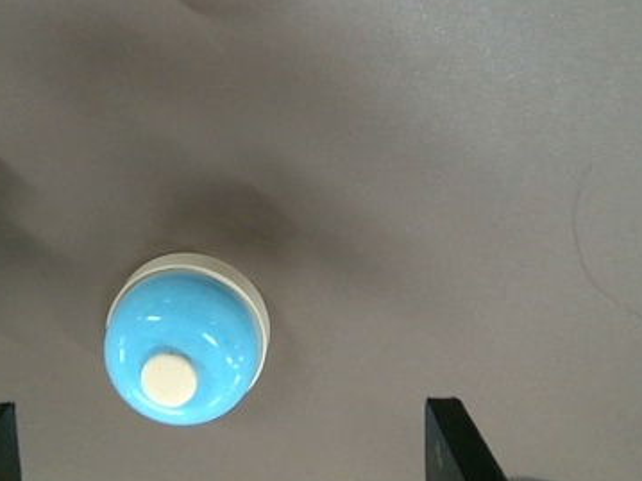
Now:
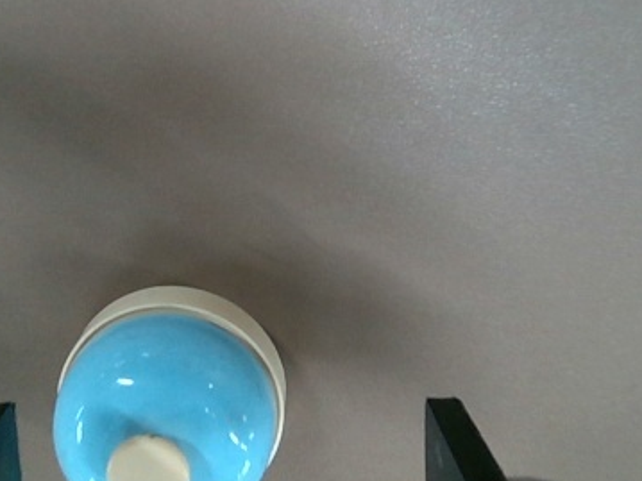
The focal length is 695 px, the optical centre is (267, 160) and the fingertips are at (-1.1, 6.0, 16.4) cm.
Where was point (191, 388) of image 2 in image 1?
[199, 324]
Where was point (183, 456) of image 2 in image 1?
[192, 368]
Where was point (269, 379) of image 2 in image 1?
[254, 319]
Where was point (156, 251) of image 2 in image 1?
[175, 227]
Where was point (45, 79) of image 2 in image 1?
[94, 105]
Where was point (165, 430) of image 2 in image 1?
[180, 350]
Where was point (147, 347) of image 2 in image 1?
[168, 295]
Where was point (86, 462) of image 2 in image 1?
[127, 373]
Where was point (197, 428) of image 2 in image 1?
[202, 350]
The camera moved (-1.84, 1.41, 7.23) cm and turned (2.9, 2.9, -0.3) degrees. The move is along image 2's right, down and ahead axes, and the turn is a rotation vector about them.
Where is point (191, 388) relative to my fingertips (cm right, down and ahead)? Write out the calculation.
Match in image 1: (199, 324)
Lens distortion: small
Without the rotation = (199, 324) rotated by (-2.9, -2.9, 0.3) degrees = (161, 362)
Parallax in x = 161 - 191 = -30 px
Pixels from centre = 161 - 267 = -106 px
Depth = (focal length * move right - pixels from centre * move ahead) / parallax = (695 * (-1.84) - (-106) * 7.23) / (-30) = (-1278.8 - (-766.38)) / (-30) = -512.42 / (-30) = 17.1 cm
Right of the camera = (x - centre x) * depth / focal length = (191 - 267) * 17.1 / 695 = -1.9 cm
Down from the camera = (y - centre y) * depth / focal length = (388 - 160) * 17.1 / 695 = 5.6 cm
Offset = (right, down, depth) - fingertips = (-1.9, 5.6, 17.1) - (-1.1, 6.0, 16.4) = (-0.8, -0.4, 0.7) cm
Between the fingers? maybe
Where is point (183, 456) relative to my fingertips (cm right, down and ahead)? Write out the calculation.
Match in image 1: (192, 368)
Lens distortion: small
Without the rotation = (192, 368) rotated by (-2.9, -2.9, 0.3) degrees = (153, 408)
Parallax in y = 408 - 456 = -48 px
Pixels from centre = 408 - 160 = 248 px
Depth = (focal length * move down - pixels from centre * move ahead) / parallax = (695 * 1.41 - 248 * 7.23) / (-48) = (979.95 - 1793.04) / (-48) = -813.09 / (-48) = 16.9 cm
Right of the camera = (x - centre x) * depth / focal length = (183 - 267) * 16.9 / 695 = -2.0 cm
Down from the camera = (y - centre y) * depth / focal length = (456 - 160) * 16.9 / 695 = 7.2 cm
Offset = (right, down, depth) - fingertips = (-2.0, 7.2, 16.9) - (-1.1, 6.0, 16.4) = (-0.9, 1.2, 0.5) cm
Between the fingers? maybe
